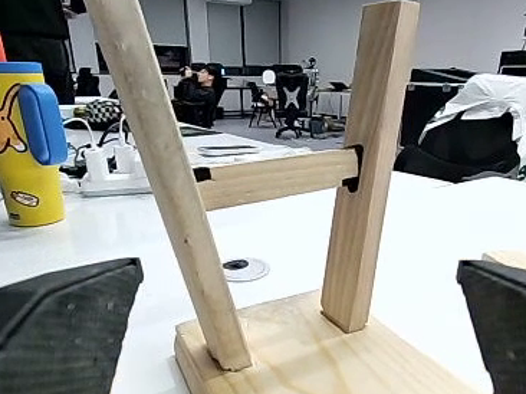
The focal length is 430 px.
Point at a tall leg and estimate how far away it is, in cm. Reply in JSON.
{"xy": [388, 23], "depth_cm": 25.4}
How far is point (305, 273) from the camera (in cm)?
44.6
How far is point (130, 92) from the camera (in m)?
0.20
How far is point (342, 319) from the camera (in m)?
0.30
